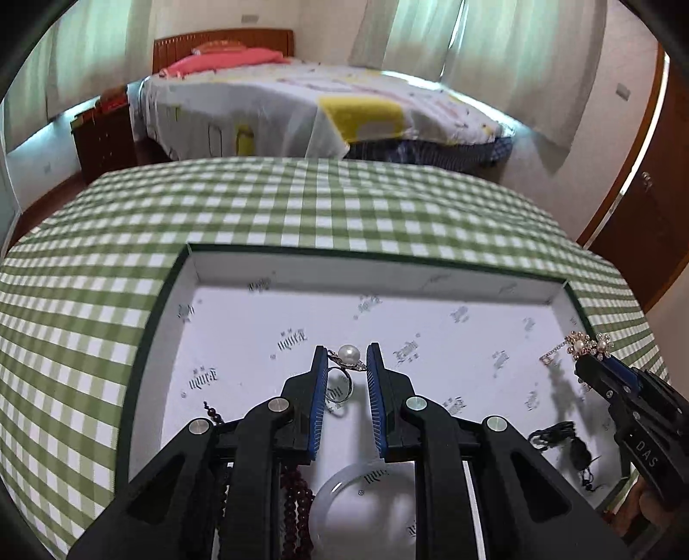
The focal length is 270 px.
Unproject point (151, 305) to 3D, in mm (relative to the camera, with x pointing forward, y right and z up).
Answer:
(151, -141, -12)

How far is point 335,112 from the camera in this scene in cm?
36.2

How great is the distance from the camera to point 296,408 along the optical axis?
0.252 feet

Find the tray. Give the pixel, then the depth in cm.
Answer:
(370, 270), 17.4 cm

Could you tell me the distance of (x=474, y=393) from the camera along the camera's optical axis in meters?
0.15

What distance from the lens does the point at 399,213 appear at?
0.836 ft

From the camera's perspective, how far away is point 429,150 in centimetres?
63.0

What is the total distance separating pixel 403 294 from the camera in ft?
0.63

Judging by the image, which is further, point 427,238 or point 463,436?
point 427,238

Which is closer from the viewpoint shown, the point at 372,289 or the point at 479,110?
the point at 372,289

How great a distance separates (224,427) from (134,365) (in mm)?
70

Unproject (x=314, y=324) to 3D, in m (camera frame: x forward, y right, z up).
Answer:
(0.164, -0.021, -0.023)

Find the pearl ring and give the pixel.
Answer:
[348,356]

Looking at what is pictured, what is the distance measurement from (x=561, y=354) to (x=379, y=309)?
7.18 inches

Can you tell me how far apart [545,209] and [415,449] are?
178.9cm

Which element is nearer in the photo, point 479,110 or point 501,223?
point 501,223

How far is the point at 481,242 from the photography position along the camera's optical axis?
25.9cm

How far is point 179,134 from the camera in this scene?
0.75 m

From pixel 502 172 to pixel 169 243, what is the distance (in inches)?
69.24
